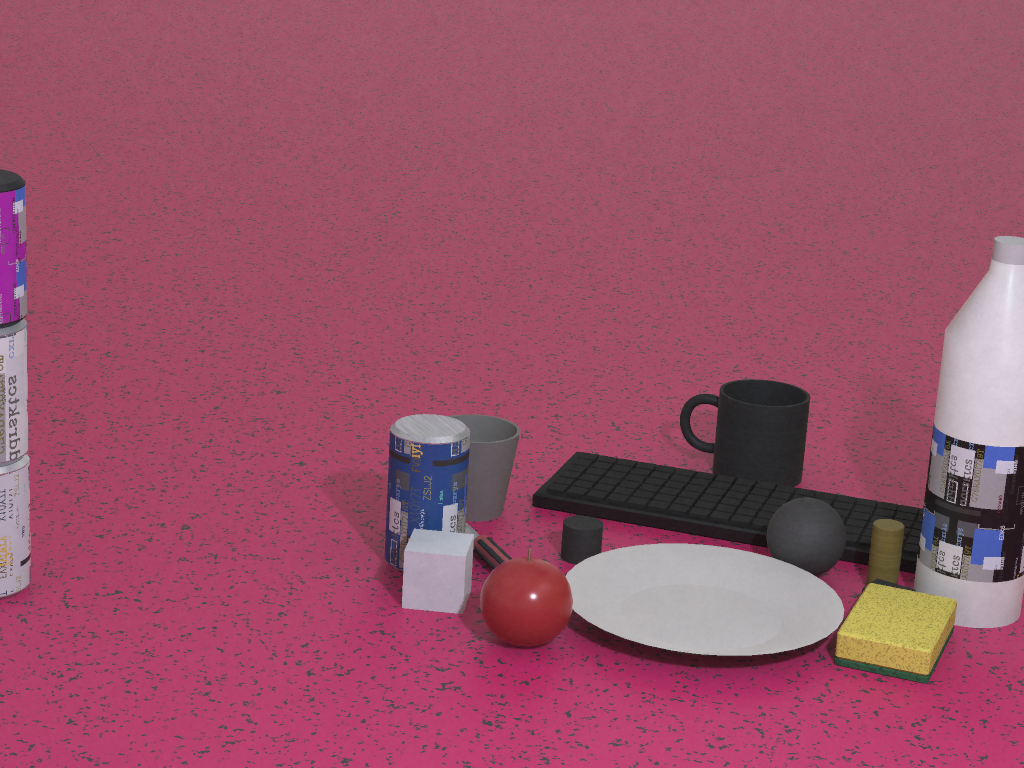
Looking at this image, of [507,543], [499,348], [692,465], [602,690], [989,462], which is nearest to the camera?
[602,690]

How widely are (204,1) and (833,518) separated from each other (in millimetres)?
3507

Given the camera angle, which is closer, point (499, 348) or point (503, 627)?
point (503, 627)

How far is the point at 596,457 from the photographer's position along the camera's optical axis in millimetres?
2018

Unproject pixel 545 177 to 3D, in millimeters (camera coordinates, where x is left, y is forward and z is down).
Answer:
(-52, 3308, -320)

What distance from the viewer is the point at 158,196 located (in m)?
3.03

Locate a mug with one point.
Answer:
(755,430)

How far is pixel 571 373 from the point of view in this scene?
2328mm

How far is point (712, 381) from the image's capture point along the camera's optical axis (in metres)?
2.33

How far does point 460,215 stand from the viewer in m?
3.03

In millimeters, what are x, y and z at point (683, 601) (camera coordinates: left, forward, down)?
(-139, 1730, 176)

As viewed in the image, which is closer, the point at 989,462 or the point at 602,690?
the point at 602,690

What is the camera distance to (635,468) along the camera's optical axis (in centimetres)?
199.3

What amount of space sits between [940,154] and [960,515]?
207.6 centimetres

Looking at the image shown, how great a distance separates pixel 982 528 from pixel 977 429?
0.270ft

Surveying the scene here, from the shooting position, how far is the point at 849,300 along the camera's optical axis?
2.70 metres

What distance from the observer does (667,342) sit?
2.47 metres

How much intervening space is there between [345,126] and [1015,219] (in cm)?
113.1

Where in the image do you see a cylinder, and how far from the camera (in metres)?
(885, 550), 1.766 metres
